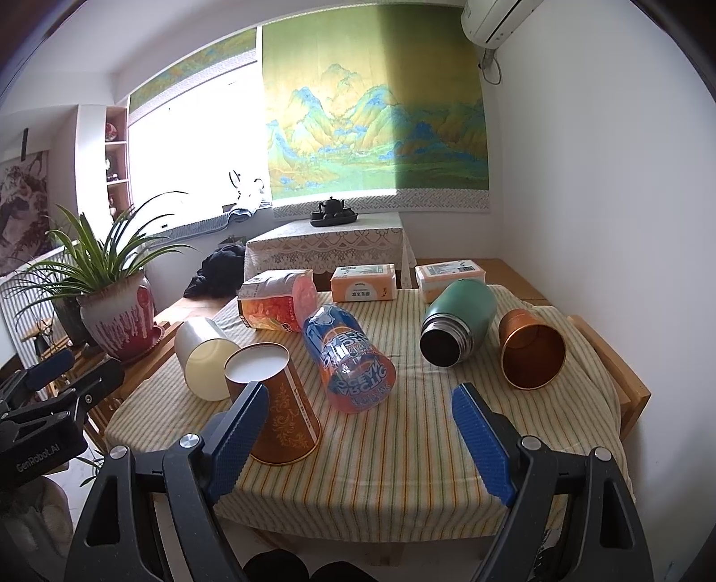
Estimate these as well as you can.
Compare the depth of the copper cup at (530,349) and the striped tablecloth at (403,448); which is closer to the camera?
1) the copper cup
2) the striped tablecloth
2
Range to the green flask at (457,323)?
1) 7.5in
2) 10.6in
2
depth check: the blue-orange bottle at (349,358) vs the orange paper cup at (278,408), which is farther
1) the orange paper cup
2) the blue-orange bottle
2
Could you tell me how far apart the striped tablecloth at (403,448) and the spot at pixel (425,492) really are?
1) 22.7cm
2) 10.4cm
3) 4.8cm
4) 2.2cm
3
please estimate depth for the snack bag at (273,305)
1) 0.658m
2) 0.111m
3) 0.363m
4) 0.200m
3
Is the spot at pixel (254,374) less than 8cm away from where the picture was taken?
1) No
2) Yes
1
